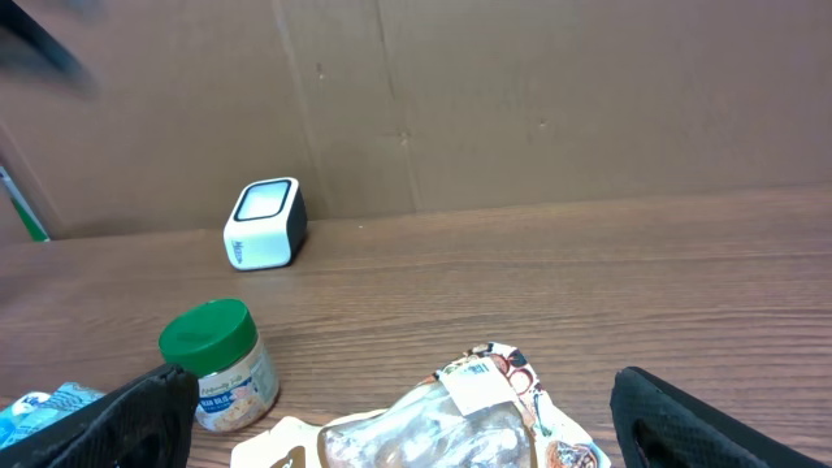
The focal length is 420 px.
### I'm trying to tell which is farther from the camera, the snack bag at column 477, row 417 or the white box-shaped scanner.
[1] the snack bag
[2] the white box-shaped scanner
[2]

### Could a parallel gripper set to 0.2 m close around the white box-shaped scanner?
[1] No
[2] Yes
[2]

### If I'm looking through this camera, how far away is the jar?
[1] 0.299 m
[2] 0.663 m
[3] 0.445 m
[4] 0.201 m
[1]

